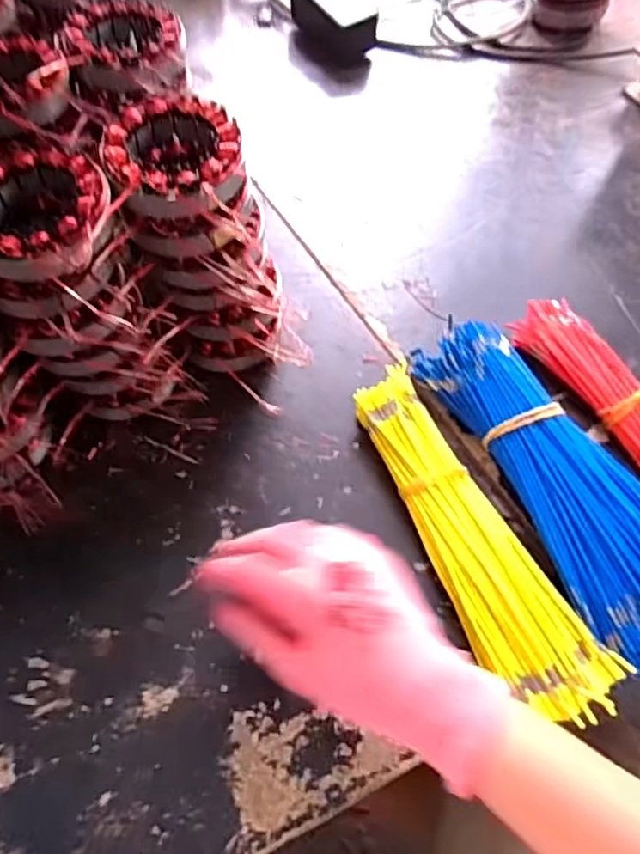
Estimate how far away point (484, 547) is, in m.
0.403
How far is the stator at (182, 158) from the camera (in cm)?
39.0
